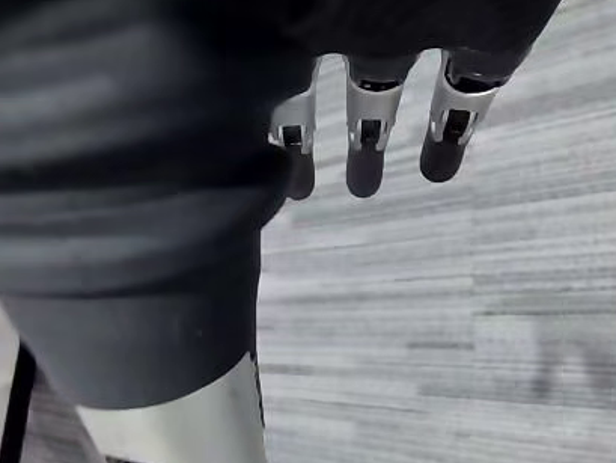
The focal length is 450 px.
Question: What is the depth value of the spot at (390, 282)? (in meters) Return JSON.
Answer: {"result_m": 0.647}

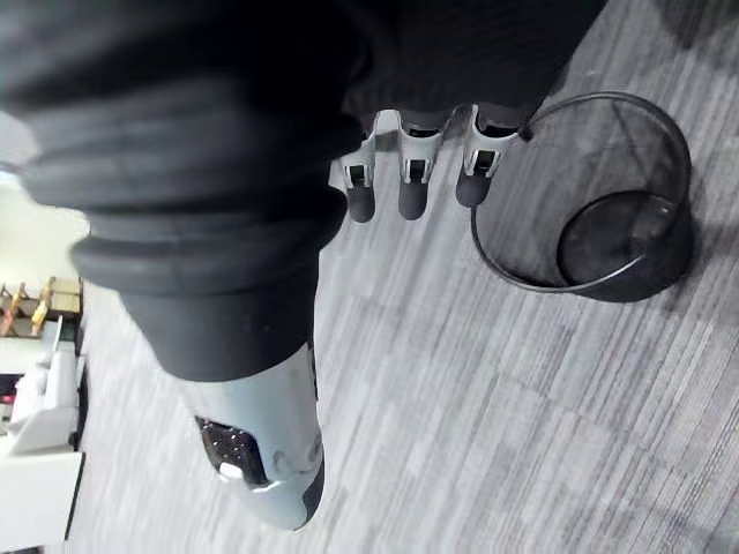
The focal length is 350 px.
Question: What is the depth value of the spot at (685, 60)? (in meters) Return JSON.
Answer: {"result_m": 0.501}

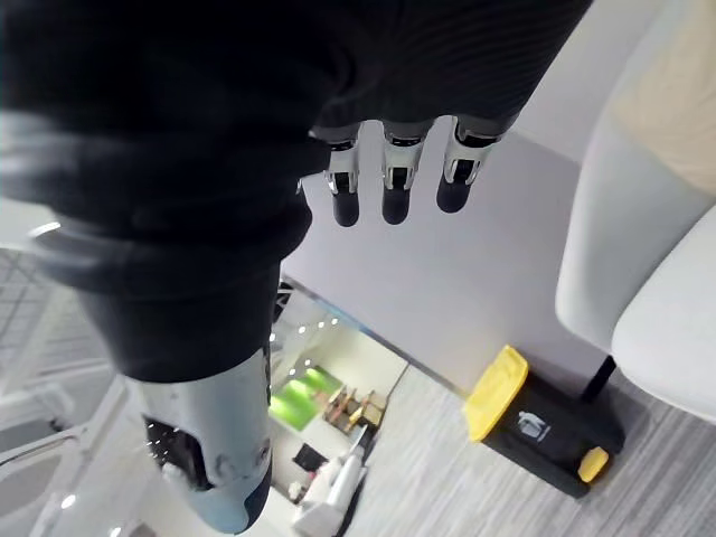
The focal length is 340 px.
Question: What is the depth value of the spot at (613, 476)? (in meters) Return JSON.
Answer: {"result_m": 1.043}

